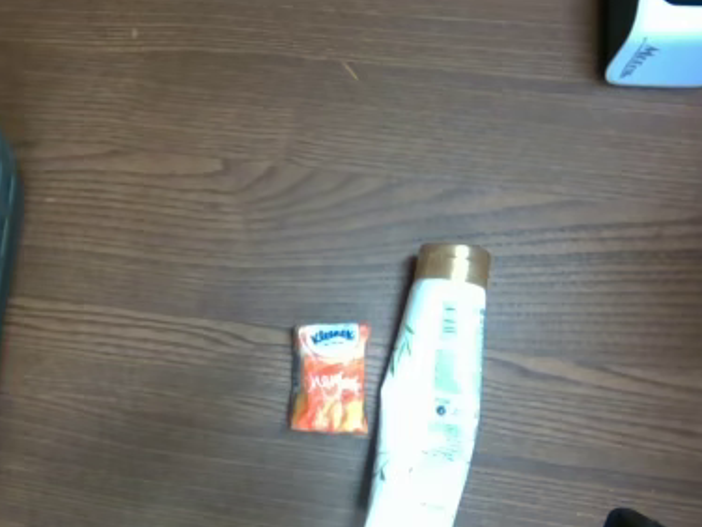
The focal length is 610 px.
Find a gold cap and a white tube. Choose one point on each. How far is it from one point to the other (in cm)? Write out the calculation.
Gold cap: pixel (447, 260), depth ≈ 41.1 cm
White tube: pixel (435, 370), depth ≈ 39.8 cm
Difference in the image plane ≈ 7.5 cm
Depth difference = 41.1 − 39.8 = 1.3 cm
Straight-line distance = √(difference in the image plane² + depth difference²) = √(7.5² + 1.3²) = 7.6 cm
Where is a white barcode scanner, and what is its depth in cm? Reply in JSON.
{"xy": [684, 36], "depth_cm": 40.0}
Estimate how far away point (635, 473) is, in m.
0.418
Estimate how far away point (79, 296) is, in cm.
45.2
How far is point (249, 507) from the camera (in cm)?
42.6
